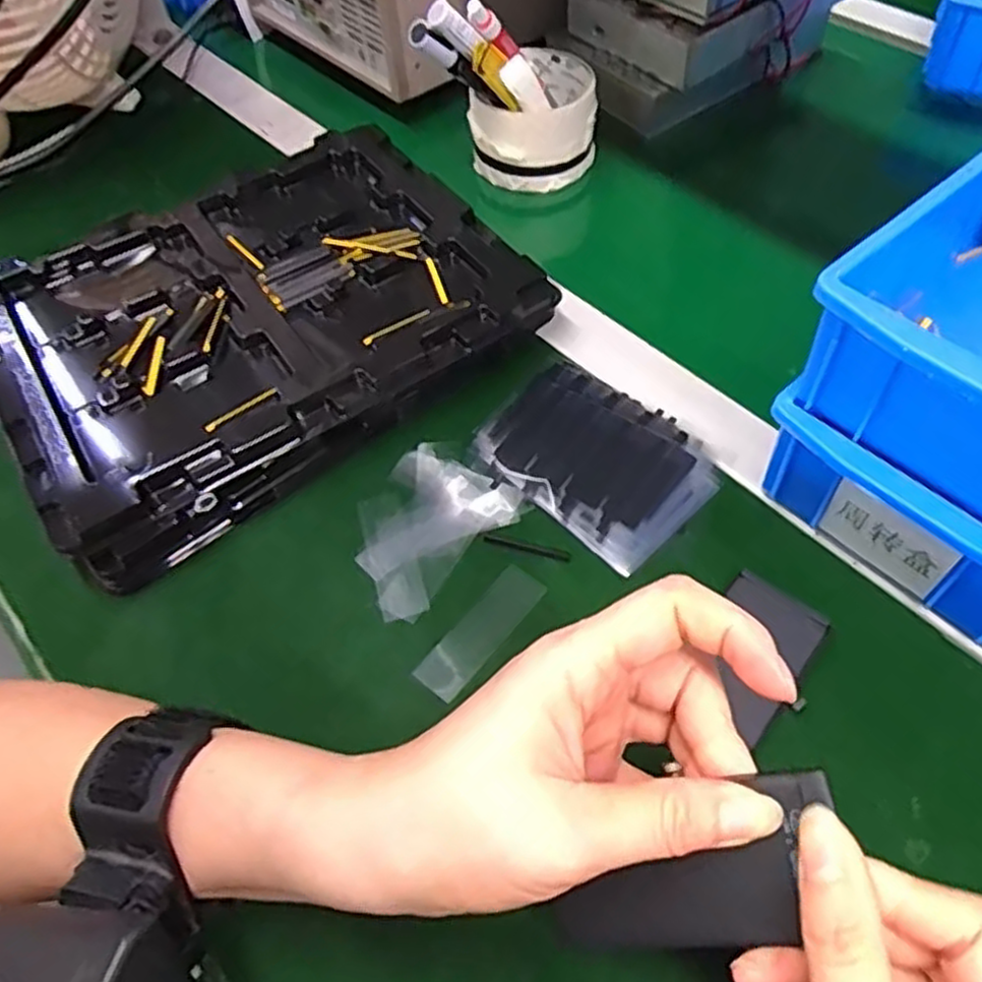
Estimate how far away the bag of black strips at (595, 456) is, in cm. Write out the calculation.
Opposite edges: (520, 389), (681, 528)
Physical size ≈ 10.6 cm
Size in pixels = √((681 - 520)² + (528 - 389)²) = 213 px
Focal length ≈ 760 px
Distance from the camera = focal length · physical size / size in pixels = 760 · 10.6 / 213 = 37.8 cm
